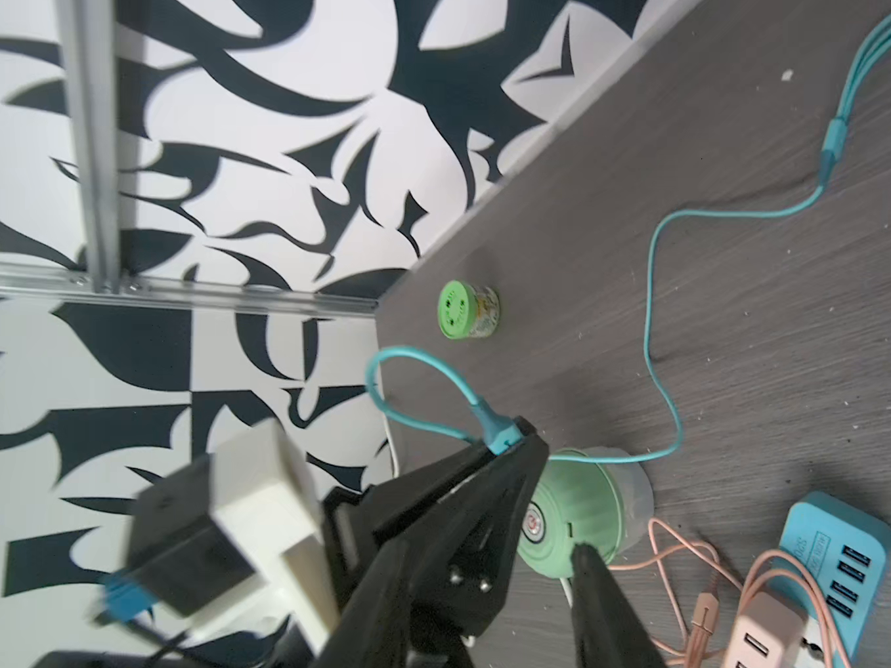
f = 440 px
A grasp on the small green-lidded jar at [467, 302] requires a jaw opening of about 79mm.
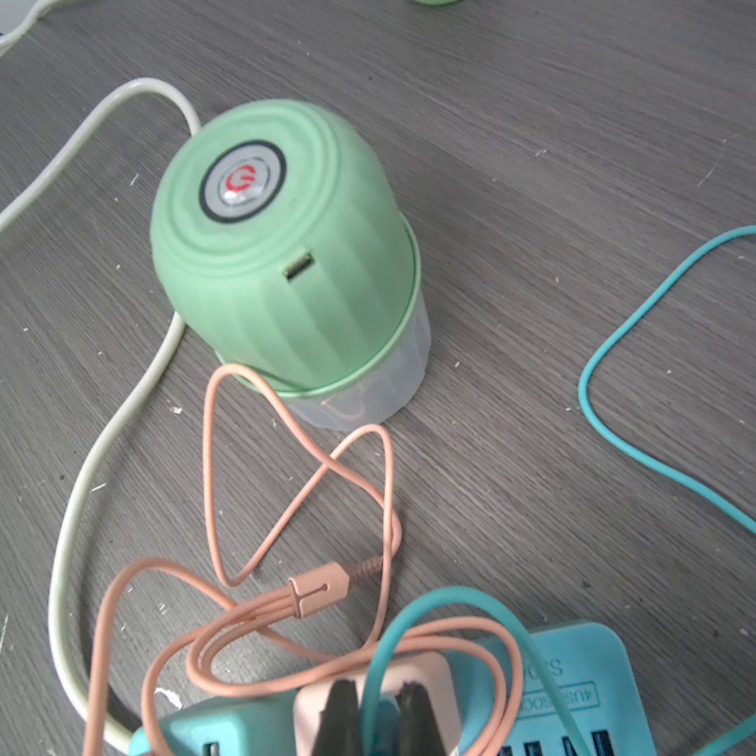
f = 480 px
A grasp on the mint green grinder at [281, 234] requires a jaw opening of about 76mm.
